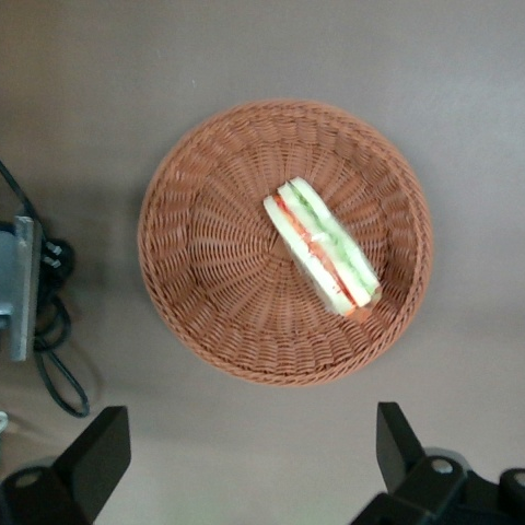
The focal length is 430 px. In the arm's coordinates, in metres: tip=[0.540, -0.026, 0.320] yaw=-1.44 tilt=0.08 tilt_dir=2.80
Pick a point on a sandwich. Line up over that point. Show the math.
Sandwich: pixel (321, 247)
Going straight down, the gripper lands at: (304, 267)
Gap right in the image ≈ 0.015 m
Gap up in the image ≈ 0.016 m
Image right, in the arm's axes = (cos(yaw), sin(yaw)) = (cos(-1.44), sin(-1.44)) = (0.130, -0.991)
Image up, in the arm's axes = (-sin(yaw), cos(yaw)) = (0.991, 0.130)
Move = gap right · image right + gap up · image up = 0.015 · (0.130, -0.991) + 0.016 · (0.991, 0.130) = (0.018, -0.013) m
New position = tip + move = (0.540, -0.026) + (0.018, -0.013) = (0.558, -0.039) m
Length of the move = √(0.018² + (-0.013)²) = 0.022 m
Already lined up (within 0.02 m)? 0.022 ≥ 0.02, so no
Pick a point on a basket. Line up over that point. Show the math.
Basket: pixel (210, 296)
Going straight down, the gripper lands at: (304, 267)
Gap right in the image ≈ -0.111 m
Gap up in the image ≈ -0.056 m
Image right, in the arm's axes = (cos(yaw), sin(yaw)) = (cos(-1.44), sin(-1.44)) = (0.130, -0.991)
Image up, in the arm's axes = (-sin(yaw), cos(yaw)) = (0.991, 0.130)
Move = gap right · image right + gap up · image up = -0.111 · (0.130, -0.991) + (-0.056) · (0.991, 0.130) = (-0.070, 0.103) m
New position = tip + move = (0.540, -0.026) + (-0.070, 0.103) = (0.470, 0.077) m
Length of the move = √((-0.070)² + 0.103²) = 0.125 m
Already lined up (within 0.02 m)? 0.125 ≥ 0.02, so no
